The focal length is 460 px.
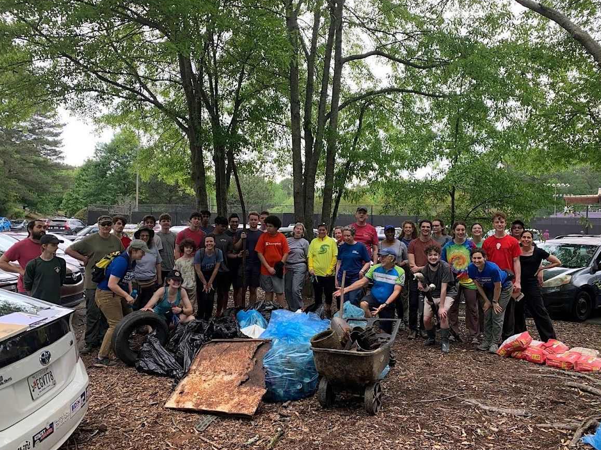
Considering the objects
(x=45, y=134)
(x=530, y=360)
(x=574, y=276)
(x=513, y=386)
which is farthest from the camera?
(x=45, y=134)

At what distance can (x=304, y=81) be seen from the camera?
11.7m

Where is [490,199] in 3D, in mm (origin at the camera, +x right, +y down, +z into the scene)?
(3758, -503, 8970)

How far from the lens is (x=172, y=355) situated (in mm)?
5623

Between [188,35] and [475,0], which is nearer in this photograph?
[188,35]

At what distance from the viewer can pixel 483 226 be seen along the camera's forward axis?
937cm

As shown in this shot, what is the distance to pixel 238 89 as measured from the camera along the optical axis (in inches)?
387

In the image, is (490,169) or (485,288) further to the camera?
(490,169)

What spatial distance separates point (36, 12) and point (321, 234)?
6033 mm

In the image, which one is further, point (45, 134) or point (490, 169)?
point (45, 134)

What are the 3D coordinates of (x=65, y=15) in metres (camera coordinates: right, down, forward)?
(-3.92, -3.50, 7.63)

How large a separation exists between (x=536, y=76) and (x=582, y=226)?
2195 cm

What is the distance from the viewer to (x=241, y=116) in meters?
10.4

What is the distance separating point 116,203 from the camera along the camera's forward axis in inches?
2189

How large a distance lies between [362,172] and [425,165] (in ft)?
4.56

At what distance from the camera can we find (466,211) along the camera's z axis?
9.40 metres

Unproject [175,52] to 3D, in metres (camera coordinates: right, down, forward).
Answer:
(-1.99, -2.75, 7.29)

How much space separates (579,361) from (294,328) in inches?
141

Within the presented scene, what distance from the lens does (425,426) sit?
161 inches

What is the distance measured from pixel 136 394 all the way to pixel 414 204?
6.61 meters

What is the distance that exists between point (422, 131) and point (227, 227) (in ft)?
16.4

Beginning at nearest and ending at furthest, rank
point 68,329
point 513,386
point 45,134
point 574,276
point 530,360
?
point 68,329 < point 513,386 < point 530,360 < point 574,276 < point 45,134

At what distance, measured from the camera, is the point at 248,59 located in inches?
355
